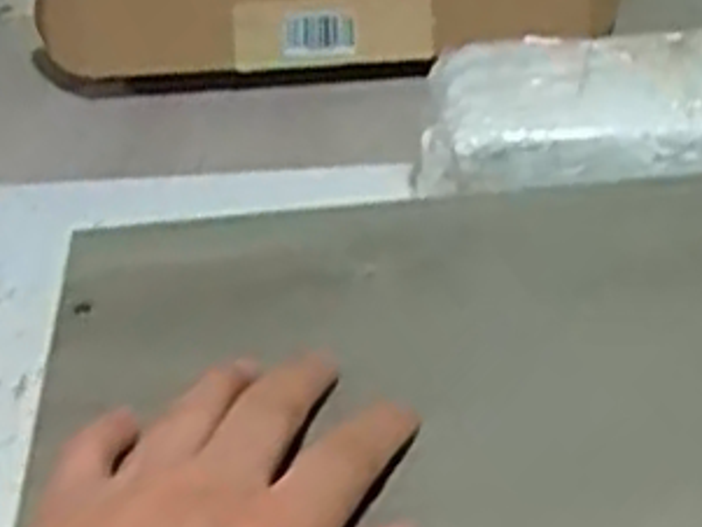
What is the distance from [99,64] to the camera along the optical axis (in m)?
1.05

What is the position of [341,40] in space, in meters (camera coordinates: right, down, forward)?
(-0.007, -0.158, 0.951)

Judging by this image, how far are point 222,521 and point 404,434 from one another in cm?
7.7

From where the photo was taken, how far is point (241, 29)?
965 mm

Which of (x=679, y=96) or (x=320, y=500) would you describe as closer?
(x=320, y=500)

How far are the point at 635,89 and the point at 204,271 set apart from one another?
312mm

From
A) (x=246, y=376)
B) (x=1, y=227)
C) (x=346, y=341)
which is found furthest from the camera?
(x=1, y=227)

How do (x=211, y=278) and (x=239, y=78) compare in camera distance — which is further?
(x=239, y=78)

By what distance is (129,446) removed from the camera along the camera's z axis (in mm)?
382

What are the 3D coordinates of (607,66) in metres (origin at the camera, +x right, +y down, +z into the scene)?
(0.136, -0.105, 0.710)

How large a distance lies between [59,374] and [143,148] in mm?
547

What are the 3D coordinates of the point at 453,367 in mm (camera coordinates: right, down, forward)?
(32, 32, 418)

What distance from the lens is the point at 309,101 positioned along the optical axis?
103.0 cm

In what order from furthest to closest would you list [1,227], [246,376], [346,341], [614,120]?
[1,227] > [614,120] > [346,341] > [246,376]

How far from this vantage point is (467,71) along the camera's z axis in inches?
28.13

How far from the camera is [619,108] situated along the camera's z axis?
2.260 feet

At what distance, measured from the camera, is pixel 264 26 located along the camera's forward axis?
3.175 ft

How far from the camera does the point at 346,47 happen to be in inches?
36.78

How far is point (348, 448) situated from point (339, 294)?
102 mm

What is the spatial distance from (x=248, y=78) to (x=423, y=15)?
0.13 meters

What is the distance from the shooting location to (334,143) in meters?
1.08

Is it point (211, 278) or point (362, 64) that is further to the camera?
point (362, 64)

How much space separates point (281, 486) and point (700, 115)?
409 millimetres
